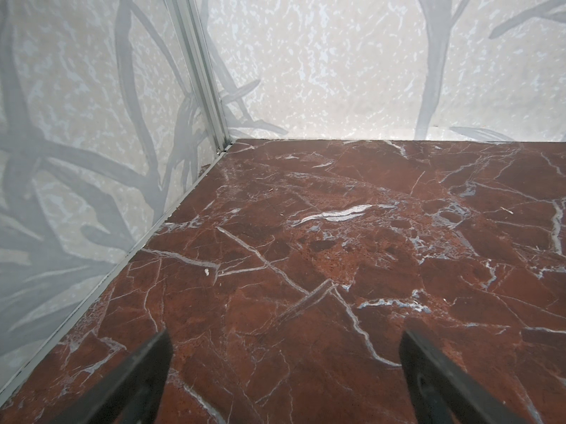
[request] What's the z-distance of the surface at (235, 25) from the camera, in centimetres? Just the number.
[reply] 39.3
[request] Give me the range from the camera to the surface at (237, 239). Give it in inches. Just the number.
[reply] 10.7
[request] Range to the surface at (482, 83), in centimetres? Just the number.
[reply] 34.8
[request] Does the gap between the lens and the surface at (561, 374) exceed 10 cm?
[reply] yes
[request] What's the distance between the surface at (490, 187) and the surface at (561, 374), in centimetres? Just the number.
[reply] 19.4
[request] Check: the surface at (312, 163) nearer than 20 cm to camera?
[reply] no
